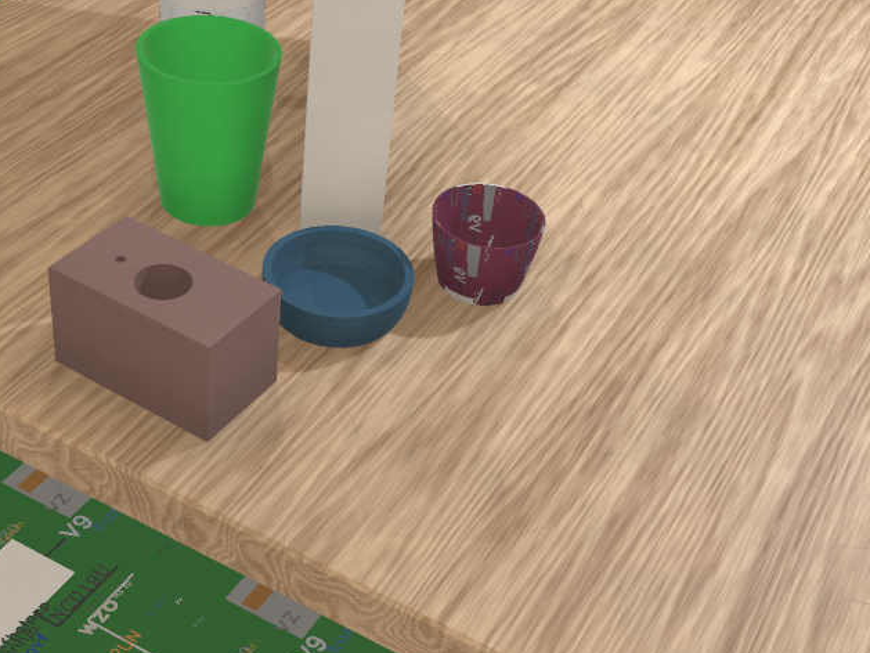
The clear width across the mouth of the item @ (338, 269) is 6.5 cm.
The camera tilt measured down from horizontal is 39°.
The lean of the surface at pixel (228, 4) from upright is 0°.
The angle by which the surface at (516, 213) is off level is 82°.
